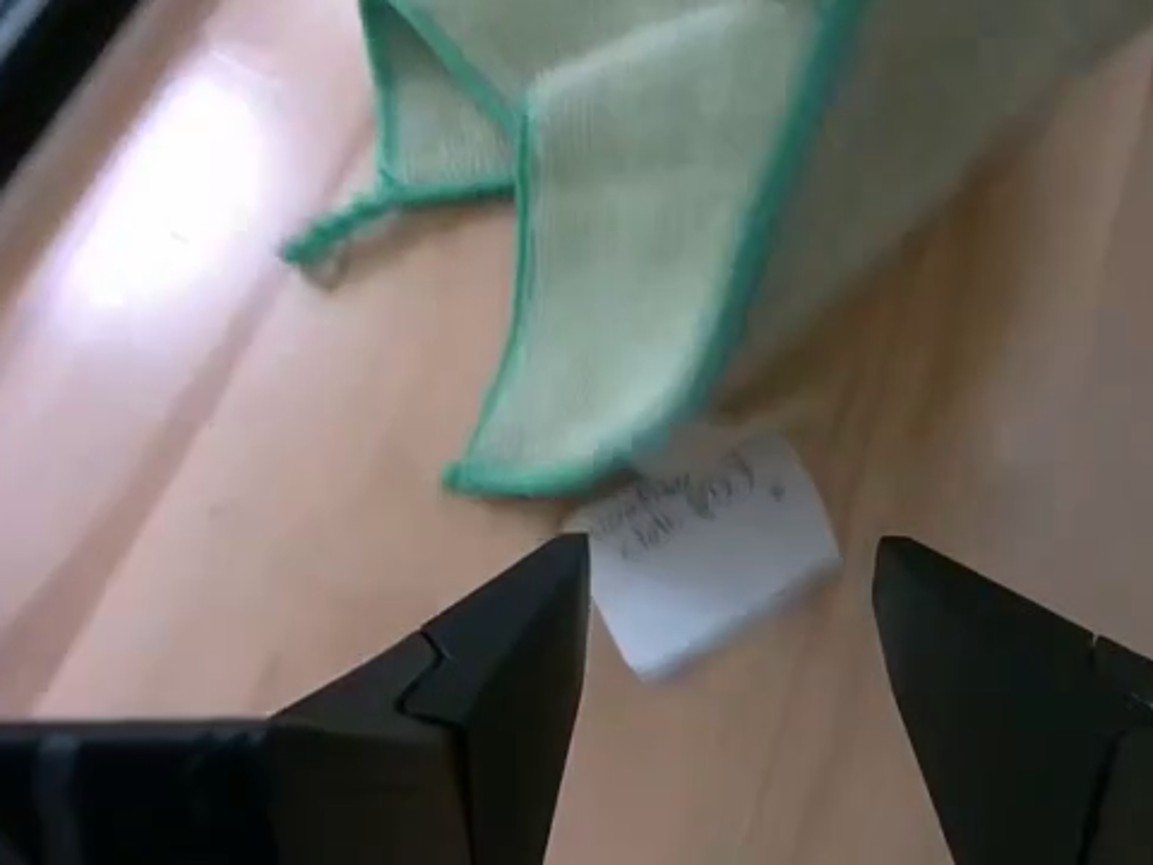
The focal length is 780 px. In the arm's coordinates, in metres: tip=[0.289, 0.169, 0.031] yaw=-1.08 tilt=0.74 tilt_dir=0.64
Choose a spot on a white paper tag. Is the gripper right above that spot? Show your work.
White paper tag: pixel (709, 539)
Going straight down, the gripper lands at: (760, 623)
Error right in the picture ≈ -0.009 m
Error up in the picture ≈ 0.017 m
Picture right, in the arm's axes = (cos(yaw), sin(yaw)) = (cos(-1.08), sin(-1.08)) = (0.471, -0.882)
Picture up, in the arm's axes = (-sin(yaw), cos(yaw)) = (0.882, 0.471)
Move = error right · picture right + error up · picture up = -0.009 · (0.471, -0.882) + 0.017 · (0.882, 0.471) = (0.011, 0.016) m
Goal = tip + move = (0.289, 0.169) + (0.011, 0.016) = (0.300, 0.185) m
Distance to move = √(0.011² + 0.016²) = 0.019 m
Lined up (within 0.02 m)? 0.019 < 0.02, so yes
